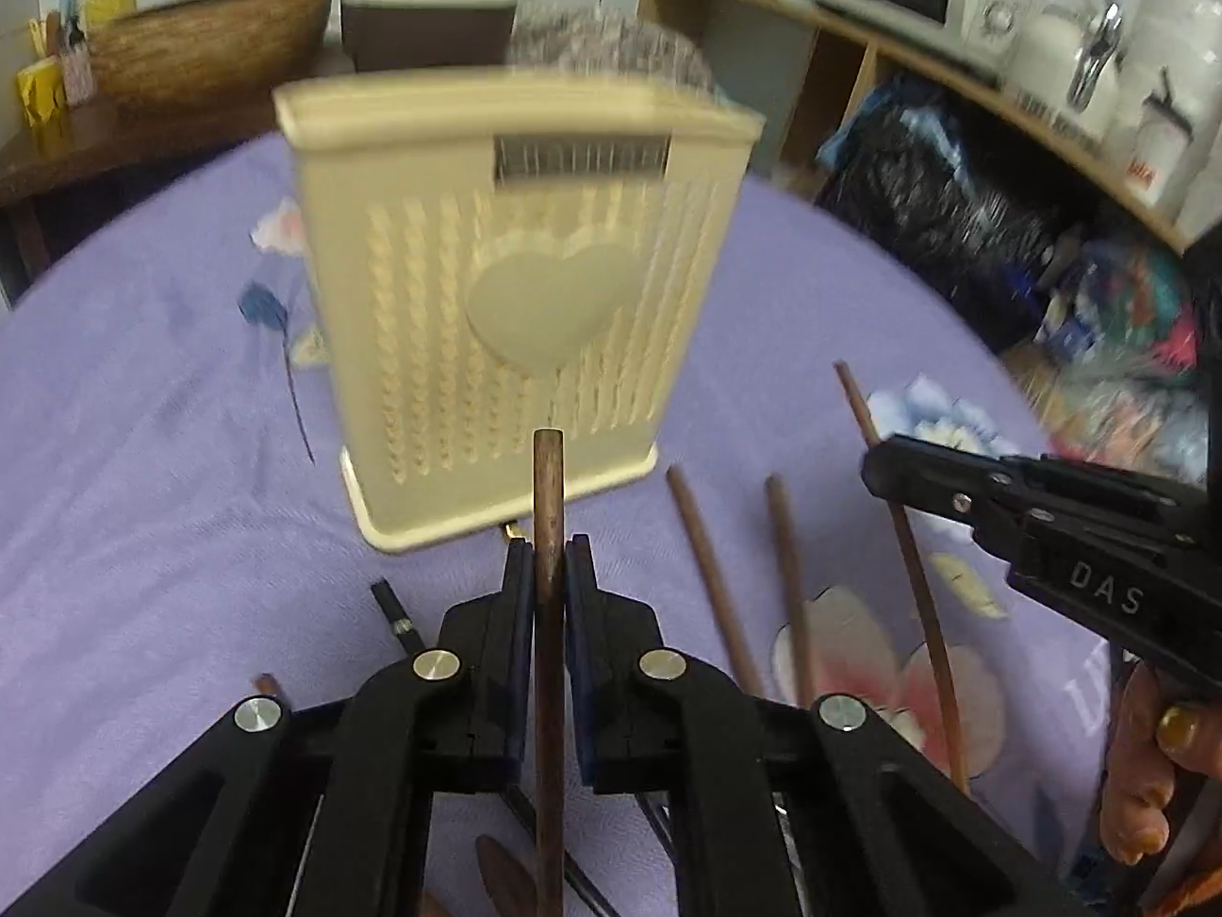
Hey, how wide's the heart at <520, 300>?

around 48 mm

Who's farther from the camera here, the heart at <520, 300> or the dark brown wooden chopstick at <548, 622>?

the heart

